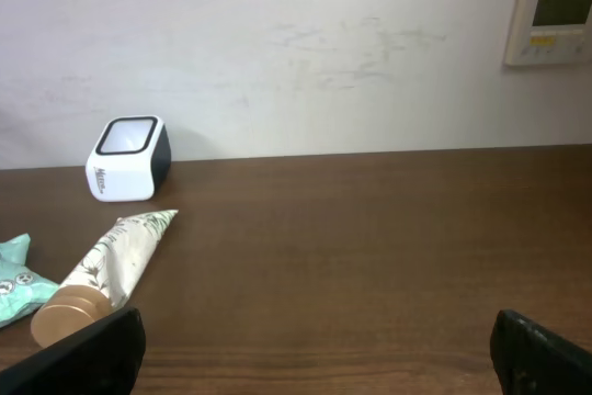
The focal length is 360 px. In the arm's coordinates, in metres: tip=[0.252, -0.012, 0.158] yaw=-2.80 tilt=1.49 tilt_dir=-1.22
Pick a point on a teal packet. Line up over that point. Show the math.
Teal packet: at (8, 290)
Where the gripper would land: below the image
Offset right in the image ≈ -0.269 m
Offset up in the image ≈ 0.155 m
Image right, in the arm's axes = (cos(yaw), sin(yaw)) = (cos(-2.80), sin(-2.80)) = (-0.942, -0.335)
Image up, in the arm's axes = (-sin(yaw), cos(yaw)) = (0.335, -0.942)
Move = offset right × image right + offset up × image up = -0.269 × (-0.942, -0.335) + 0.155 × (0.335, -0.942) = (0.305, -0.056) m
Target = tip + move = (0.252, -0.012) + (0.305, -0.056) = (0.557, -0.068) m
Distance to move = √(0.305² + (-0.056)²) = 0.310 m
Already lined up (within 0.02 m)? 0.310 ≥ 0.02, so no
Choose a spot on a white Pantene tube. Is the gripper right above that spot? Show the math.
White Pantene tube: at (95, 290)
Where the gripper would land: below the image
Offset right in the image ≈ -0.192 m
Offset up in the image ≈ 0.154 m
Image right, in the arm's axes = (cos(yaw), sin(yaw)) = (cos(-2.80), sin(-2.80)) = (-0.942, -0.335)
Image up, in the arm's axes = (-sin(yaw), cos(yaw)) = (0.335, -0.942)
Move = offset right × image right + offset up × image up = -0.192 × (-0.942, -0.335) + 0.154 × (0.335, -0.942) = (0.232, -0.081) m
Target = tip + move = (0.252, -0.012) + (0.232, -0.081) = (0.484, -0.093) m
Distance to move = √(0.232² + (-0.081)²) = 0.246 m
Lined up (within 0.02 m)? 0.246 ≥ 0.02, so no
